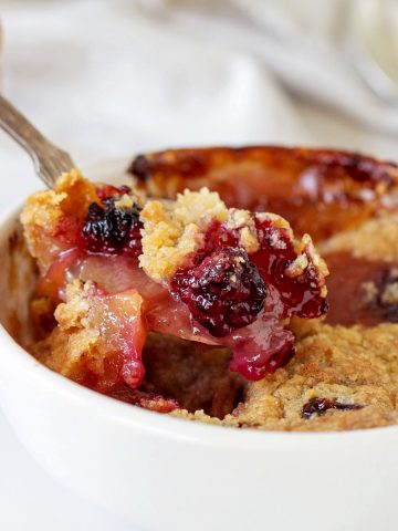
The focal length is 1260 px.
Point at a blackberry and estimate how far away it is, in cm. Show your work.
Location: (221, 290)
Edges: (171, 281), (264, 298)
Size in the image = √((264 - 171)² + (298 - 281)²) = 95 px
Actual size ≈ 2.1 cm
Distance from the camera = focal length · actual size / size in the image = 1260 · 2.1 / 95 = 27.9 cm
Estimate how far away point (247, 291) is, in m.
0.279
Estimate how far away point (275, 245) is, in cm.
29.3
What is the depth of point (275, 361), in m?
0.292
